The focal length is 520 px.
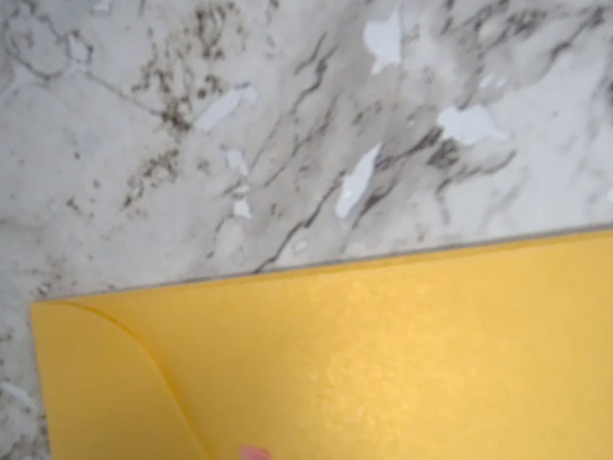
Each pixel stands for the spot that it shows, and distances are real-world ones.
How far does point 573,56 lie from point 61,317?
0.309 ft

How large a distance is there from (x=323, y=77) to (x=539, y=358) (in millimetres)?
58

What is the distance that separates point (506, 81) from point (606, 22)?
0.018 m

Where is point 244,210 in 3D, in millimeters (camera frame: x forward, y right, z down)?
(89, -11, -3)

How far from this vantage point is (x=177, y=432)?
0.285 ft

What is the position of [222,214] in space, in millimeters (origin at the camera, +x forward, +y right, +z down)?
(88, -15, -2)

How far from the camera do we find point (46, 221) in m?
0.081

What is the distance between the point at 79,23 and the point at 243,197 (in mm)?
38

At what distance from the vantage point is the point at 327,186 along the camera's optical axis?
0.092 m

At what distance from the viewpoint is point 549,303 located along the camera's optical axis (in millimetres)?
100

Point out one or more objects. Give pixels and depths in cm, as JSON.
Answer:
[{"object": "yellow envelope", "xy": [436, 439], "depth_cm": 9.7}]

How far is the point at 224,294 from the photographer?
8.8cm

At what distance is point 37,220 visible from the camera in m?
0.081

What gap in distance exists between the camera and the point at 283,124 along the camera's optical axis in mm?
90

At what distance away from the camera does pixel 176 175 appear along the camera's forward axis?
0.086 metres
